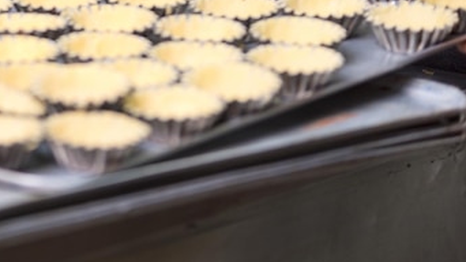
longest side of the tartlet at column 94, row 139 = 0.07 m
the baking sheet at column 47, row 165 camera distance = 1.47 m
